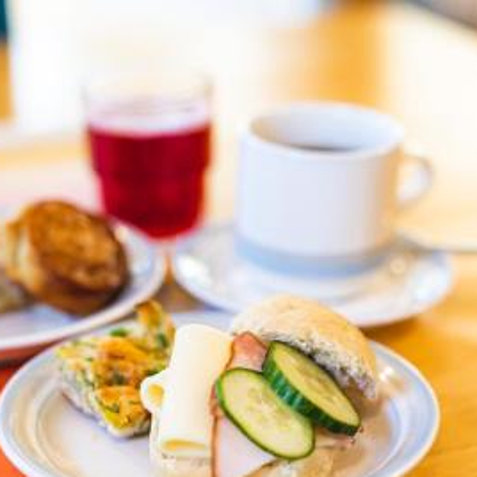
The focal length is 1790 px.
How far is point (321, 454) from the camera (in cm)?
68.6
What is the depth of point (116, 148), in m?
0.979
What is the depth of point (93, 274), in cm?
86.4
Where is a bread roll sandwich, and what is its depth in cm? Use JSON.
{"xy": [258, 404], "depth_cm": 68.5}
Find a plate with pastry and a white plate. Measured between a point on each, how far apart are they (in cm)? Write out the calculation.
Plate with pastry: pixel (219, 417), depth ≈ 68.6 cm
White plate: pixel (130, 474), depth ≈ 72.3 cm
Offset across the image ≈ 4.4 cm
Depth offset = 72.3 − 68.6 = 3.7 cm
Distance = √(offset across the image² + depth offset²) = √(4.4² + 3.7²) = 5.7 cm
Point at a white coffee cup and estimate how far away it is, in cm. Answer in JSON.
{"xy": [323, 187], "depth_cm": 85.8}
